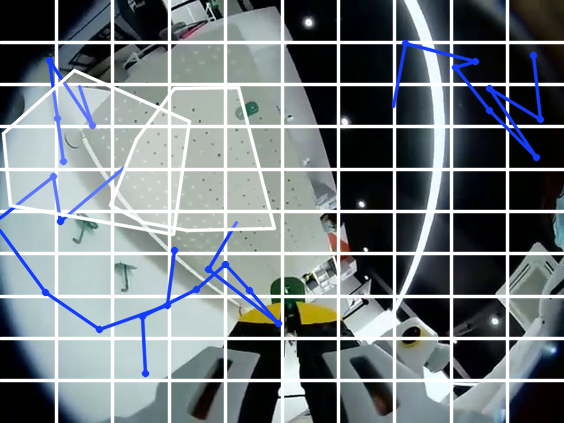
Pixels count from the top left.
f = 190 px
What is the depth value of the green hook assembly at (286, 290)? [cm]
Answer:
12.1 cm
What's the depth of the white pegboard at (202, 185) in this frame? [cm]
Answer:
34.2 cm
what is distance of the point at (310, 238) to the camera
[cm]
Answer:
54.2 cm
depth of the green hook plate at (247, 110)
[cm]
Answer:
30.2 cm
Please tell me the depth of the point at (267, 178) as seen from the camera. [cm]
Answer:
39.2 cm
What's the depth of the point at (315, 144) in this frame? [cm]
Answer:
309.1 cm
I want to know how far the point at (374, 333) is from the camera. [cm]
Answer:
426.0 cm
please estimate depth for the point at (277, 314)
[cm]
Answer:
9.1 cm
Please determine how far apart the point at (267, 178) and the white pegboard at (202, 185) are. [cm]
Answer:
13.6 cm
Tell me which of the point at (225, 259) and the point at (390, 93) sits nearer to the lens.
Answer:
the point at (225, 259)
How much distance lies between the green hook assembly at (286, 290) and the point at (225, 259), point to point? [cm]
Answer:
37.6 cm
